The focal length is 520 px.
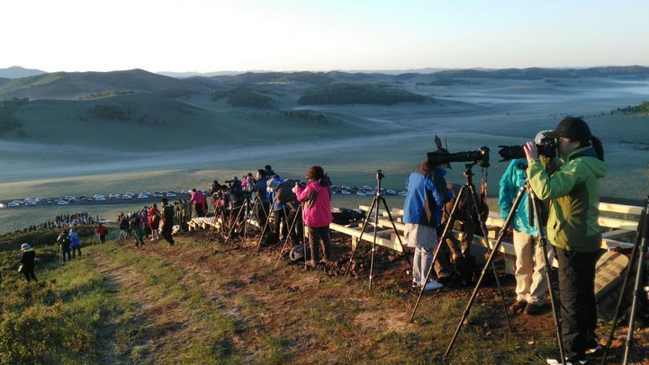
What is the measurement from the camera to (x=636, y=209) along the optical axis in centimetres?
759

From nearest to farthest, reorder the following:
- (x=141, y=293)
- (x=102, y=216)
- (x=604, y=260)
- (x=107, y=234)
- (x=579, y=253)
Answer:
(x=579, y=253) → (x=604, y=260) → (x=141, y=293) → (x=107, y=234) → (x=102, y=216)

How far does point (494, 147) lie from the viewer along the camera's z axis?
52260 millimetres

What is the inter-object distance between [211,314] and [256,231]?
606cm

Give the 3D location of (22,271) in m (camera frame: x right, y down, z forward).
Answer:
(-8.83, 2.62, 15.24)

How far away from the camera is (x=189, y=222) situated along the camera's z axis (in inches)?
770

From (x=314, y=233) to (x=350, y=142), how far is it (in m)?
63.3

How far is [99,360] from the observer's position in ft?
22.5

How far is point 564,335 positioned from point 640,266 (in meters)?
1.08

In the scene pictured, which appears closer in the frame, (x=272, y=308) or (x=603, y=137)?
(x=272, y=308)

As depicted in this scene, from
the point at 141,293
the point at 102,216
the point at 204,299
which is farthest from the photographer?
the point at 102,216

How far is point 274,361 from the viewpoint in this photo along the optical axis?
231 inches

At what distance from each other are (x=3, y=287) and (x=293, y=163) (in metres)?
36.4

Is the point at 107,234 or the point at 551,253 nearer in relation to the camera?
the point at 551,253

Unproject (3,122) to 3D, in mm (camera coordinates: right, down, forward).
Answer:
(-48771, -9083, 79205)

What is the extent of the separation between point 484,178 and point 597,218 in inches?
73.4

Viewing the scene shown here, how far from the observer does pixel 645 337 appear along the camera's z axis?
16.4 ft

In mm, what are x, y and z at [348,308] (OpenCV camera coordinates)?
(323, 1684, 6979)

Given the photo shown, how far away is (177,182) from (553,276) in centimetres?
3893

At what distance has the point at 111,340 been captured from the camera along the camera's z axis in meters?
7.56

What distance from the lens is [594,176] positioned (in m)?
4.46

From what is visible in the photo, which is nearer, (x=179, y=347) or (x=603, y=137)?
(x=179, y=347)

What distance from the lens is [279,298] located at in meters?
7.91
